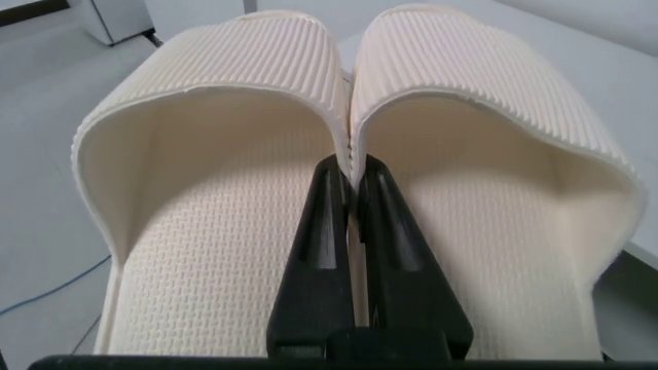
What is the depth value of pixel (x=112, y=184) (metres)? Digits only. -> 0.177
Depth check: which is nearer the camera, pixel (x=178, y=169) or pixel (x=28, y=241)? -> pixel (x=178, y=169)
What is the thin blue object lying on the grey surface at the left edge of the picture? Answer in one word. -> Cable
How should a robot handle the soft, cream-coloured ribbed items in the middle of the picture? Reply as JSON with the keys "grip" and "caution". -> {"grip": "pinch the fabric gently where the two items meet", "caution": "avoid crushing the soft material or letting one of them slip out"}
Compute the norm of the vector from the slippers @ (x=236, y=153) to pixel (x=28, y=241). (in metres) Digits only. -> 1.390
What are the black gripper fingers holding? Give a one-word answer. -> Slippers
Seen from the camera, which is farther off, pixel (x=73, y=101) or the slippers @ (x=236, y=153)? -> pixel (x=73, y=101)
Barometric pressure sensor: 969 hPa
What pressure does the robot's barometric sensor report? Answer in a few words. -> 969 hPa
